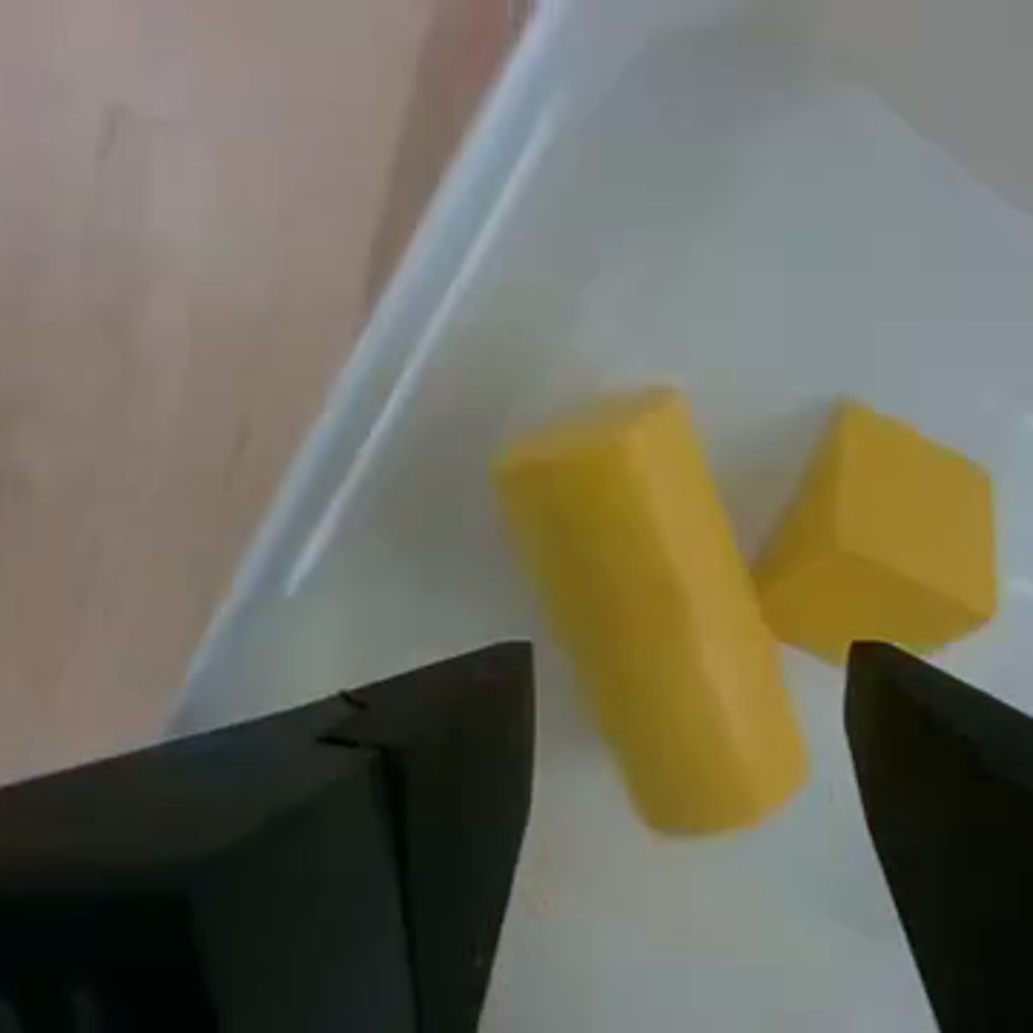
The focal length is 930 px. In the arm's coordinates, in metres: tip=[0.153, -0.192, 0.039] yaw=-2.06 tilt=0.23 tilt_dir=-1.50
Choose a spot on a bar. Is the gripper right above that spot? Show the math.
Bar: at (641, 586)
Going straight down, the gripper lands at: (647, 622)
Gap right in the image ≈ -0.001 m
Gap up in the image ≈ 0.006 m
Image right, in the arm's axes = (cos(yaw), sin(yaw)) = (cos(-2.06), sin(-2.06)) = (-0.470, -0.883)
Image up, in the arm's axes = (-sin(yaw), cos(yaw)) = (0.883, -0.470)
Move = gap right · image right + gap up · image up = -0.001 · (-0.470, -0.883) + 0.006 · (0.883, -0.470) = (0.006, -0.002) m
New position = tip + move = (0.153, -0.192) + (0.006, -0.002) = (0.159, -0.194) m
Length of the move = √(0.006² + (-0.002)²) = 0.006 m
Lined up (within 0.02 m)? 0.006 < 0.02, so yes
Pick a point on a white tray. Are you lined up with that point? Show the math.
White tray: at (397, 342)
Going straight down, the gripper lands at: (647, 622)
Gap right in the image ≈ -0.034 m
Gap up in the image ≈ 0.038 m
Image right, in the arm's axes = (cos(yaw), sin(yaw)) = (cos(-2.06), sin(-2.06)) = (-0.470, -0.883)
Image up, in the arm's axes = (-sin(yaw), cos(yaw)) = (0.883, -0.470)
Move = gap right · image right + gap up · image up = -0.034 · (-0.470, -0.883) + 0.038 · (0.883, -0.470) = (0.050, 0.012) m
New position = tip + move = (0.153, -0.192) + (0.050, 0.012) = (0.203, -0.180) m
Length of the move = √(0.050² + 0.012²) = 0.051 m
Lined up (within 0.02 m)? 0.051 ≥ 0.02, so no
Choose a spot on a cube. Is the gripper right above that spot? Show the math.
Cube: at (882, 532)
Going straight down, the gripper lands at: (647, 622)
Gap right in the image ≈ 0.042 m
Gap up in the image ≈ 0.009 m
Image right, in the arm's axes = (cos(yaw), sin(yaw)) = (cos(-2.06), sin(-2.06)) = (-0.470, -0.883)
Image up, in the arm's axes = (-sin(yaw), cos(yaw)) = (0.883, -0.470)
Move = gap right · image right + gap up · image up = 0.042 · (-0.470, -0.883) + 0.009 · (0.883, -0.470) = (-0.012, -0.041) m
New position = tip + move = (0.153, -0.192) + (-0.012, -0.041) = (0.141, -0.233) m
Length of the move = √((-0.012)² + (-0.041)²) = 0.043 m
Lined up (within 0.02 m)? 0.043 ≥ 0.02, so no
